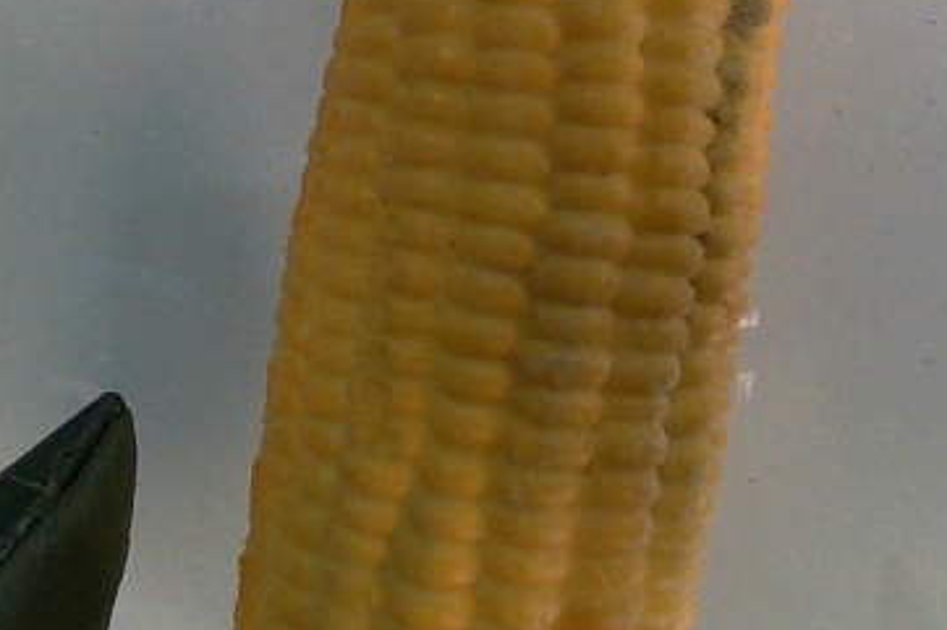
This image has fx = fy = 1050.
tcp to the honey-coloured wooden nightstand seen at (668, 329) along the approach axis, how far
no honey-coloured wooden nightstand visible
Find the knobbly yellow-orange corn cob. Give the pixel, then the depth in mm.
(529, 90), 89mm
